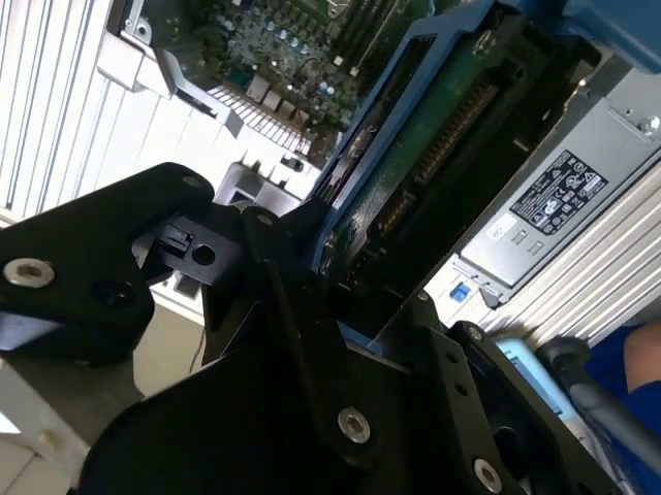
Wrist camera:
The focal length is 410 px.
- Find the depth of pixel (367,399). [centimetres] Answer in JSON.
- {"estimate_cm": 7.3}
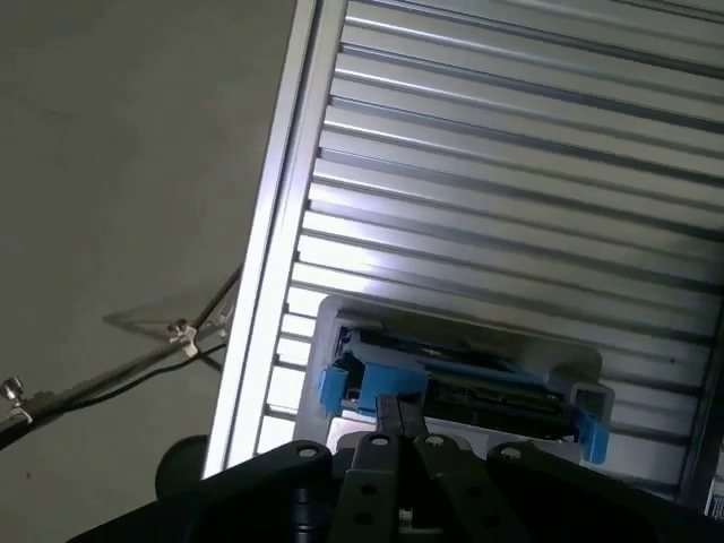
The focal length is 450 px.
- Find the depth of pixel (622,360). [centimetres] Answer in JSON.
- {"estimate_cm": 34.2}
